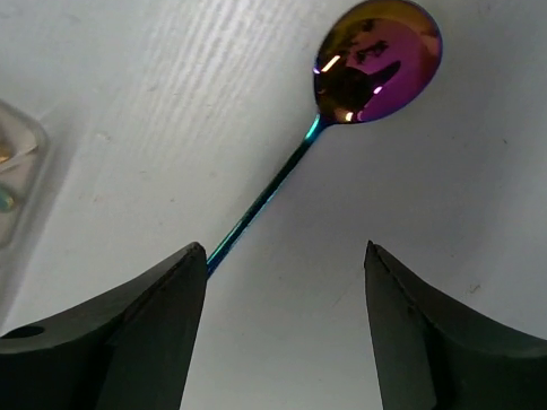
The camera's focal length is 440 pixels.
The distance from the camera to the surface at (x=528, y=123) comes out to seventeen centimetres.
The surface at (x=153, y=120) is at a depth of nineteen centimetres.
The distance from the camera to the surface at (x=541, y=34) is fifteen centimetres.
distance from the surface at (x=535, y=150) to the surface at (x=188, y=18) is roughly fifteen centimetres
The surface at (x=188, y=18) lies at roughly seventeen centimetres from the camera.
